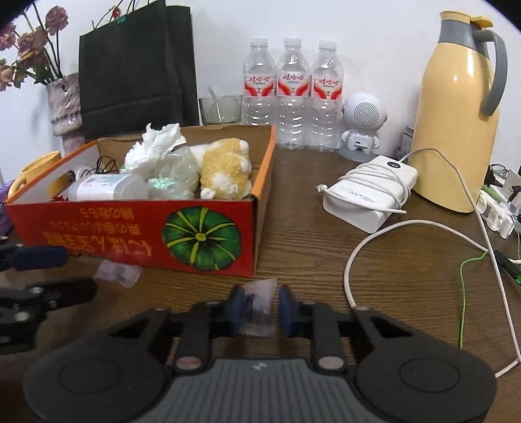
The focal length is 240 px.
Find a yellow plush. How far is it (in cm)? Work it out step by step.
Position in the image: (227, 165)
Opposite edges: (202, 168), (251, 168)
Size in pixels = 251 - 202 = 49 px
Actual size ≈ 5.6 cm
Depth = focal length · actual size / size in pixels = 240 · 5.6 / 49 = 27.4 cm
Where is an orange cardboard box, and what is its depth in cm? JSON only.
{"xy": [192, 235], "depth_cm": 16.6}
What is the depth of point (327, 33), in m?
0.334
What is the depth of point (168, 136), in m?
0.224
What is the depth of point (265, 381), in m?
0.050
